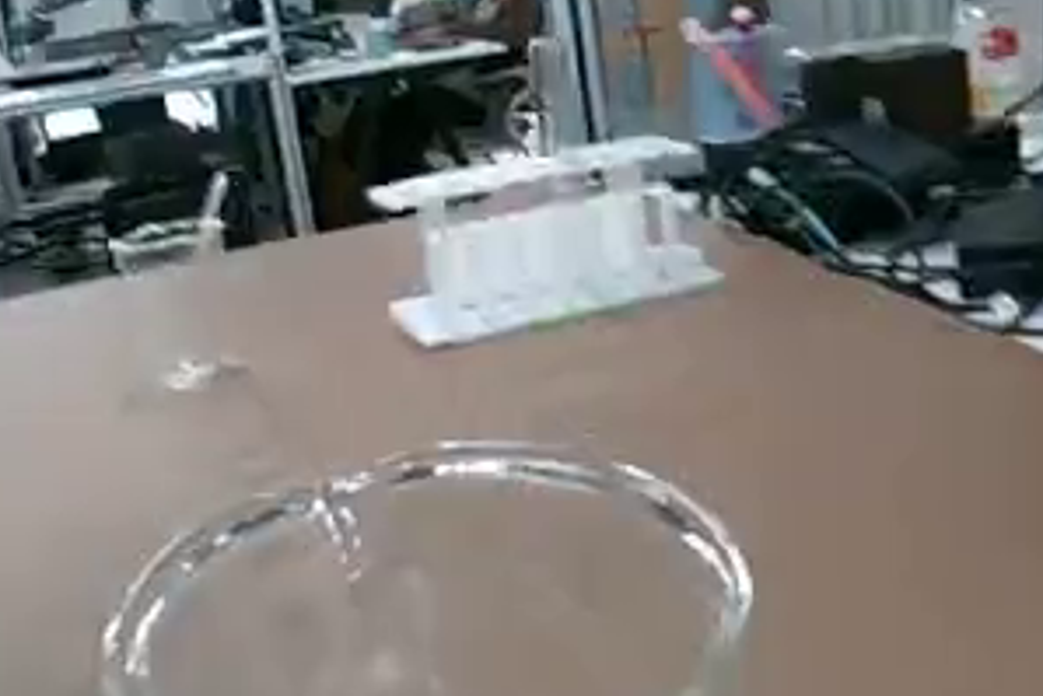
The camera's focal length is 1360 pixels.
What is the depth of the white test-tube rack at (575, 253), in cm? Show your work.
Real size ≈ 18.4 cm
Opposite edges: (425, 275), (683, 226)
Apparent size = sqrt((683 - 425)^2 + (275 - 226)^2) = 263 px
Distance = focal length * real size / apparent size = 1360 * 18.4 / 263 = 95.1 cm
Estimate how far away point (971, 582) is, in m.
0.494
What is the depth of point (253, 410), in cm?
81.1
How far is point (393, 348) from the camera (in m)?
0.899
